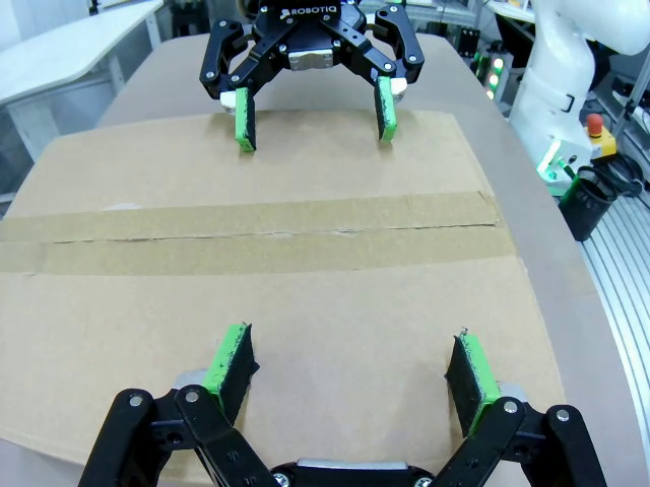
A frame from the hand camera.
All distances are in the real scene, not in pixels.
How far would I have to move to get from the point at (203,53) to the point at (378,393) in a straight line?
61.1 cm
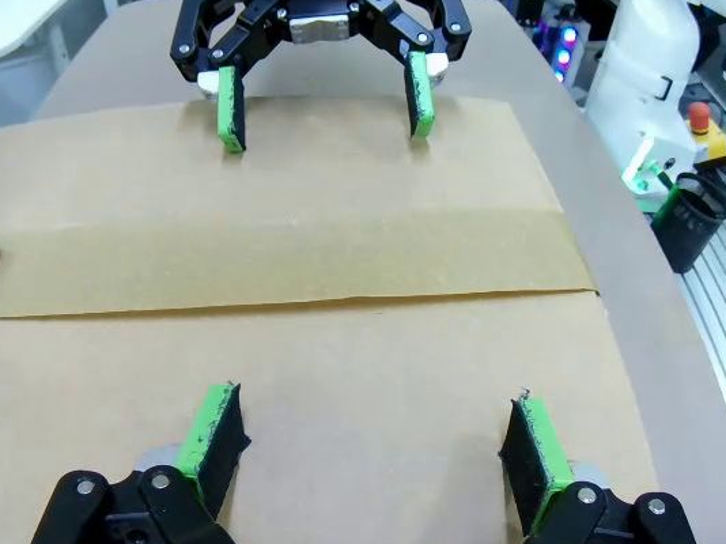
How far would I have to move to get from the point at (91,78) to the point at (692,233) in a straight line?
69.2 cm
